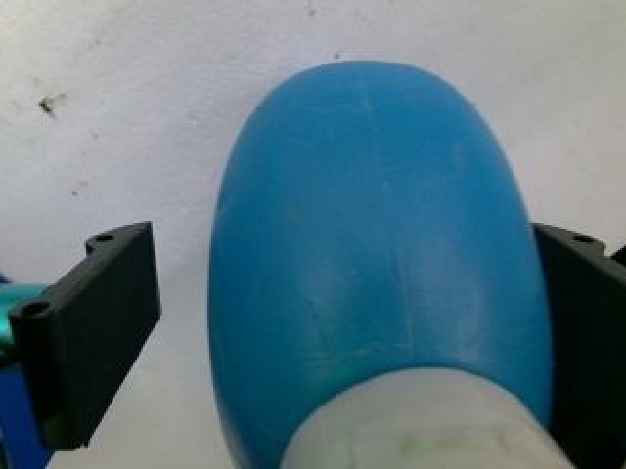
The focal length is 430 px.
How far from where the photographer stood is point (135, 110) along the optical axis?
0.658 feet

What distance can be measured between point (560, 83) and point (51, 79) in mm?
244

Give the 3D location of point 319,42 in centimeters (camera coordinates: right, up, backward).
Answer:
(0.3, 9.0, -19.7)

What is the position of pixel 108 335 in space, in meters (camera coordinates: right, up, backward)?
(-0.042, -0.021, -0.085)

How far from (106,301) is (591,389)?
0.097 m

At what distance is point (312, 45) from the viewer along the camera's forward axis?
0.648 ft

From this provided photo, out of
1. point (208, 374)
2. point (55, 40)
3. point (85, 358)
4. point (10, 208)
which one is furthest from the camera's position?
point (208, 374)

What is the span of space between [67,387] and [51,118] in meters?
0.174

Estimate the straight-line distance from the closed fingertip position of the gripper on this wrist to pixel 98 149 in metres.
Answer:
0.152

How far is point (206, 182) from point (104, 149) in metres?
0.052

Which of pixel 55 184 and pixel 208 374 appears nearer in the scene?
pixel 55 184

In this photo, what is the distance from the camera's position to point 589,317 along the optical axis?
0.084m

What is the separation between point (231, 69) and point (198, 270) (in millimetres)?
105

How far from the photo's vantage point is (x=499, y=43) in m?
0.203

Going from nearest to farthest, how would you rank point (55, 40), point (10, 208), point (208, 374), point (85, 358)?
1. point (85, 358)
2. point (55, 40)
3. point (10, 208)
4. point (208, 374)

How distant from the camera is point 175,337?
240 millimetres

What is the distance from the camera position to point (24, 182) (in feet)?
0.678

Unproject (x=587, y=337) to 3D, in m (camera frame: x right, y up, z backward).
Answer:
(0.053, -0.020, -0.084)

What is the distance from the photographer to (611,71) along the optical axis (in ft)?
0.691

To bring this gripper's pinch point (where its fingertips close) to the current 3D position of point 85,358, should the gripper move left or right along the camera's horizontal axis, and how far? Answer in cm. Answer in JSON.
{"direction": "left", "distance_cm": 4.7}

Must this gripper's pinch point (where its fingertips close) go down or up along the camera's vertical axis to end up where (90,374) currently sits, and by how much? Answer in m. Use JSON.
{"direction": "down", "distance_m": 0.019}

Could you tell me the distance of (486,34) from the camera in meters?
0.202

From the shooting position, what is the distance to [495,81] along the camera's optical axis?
0.684 feet

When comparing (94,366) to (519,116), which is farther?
(519,116)

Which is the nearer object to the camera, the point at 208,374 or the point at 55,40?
the point at 55,40

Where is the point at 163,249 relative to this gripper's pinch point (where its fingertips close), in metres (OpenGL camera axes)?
(-0.085, 0.000, -0.109)

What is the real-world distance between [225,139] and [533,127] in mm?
154
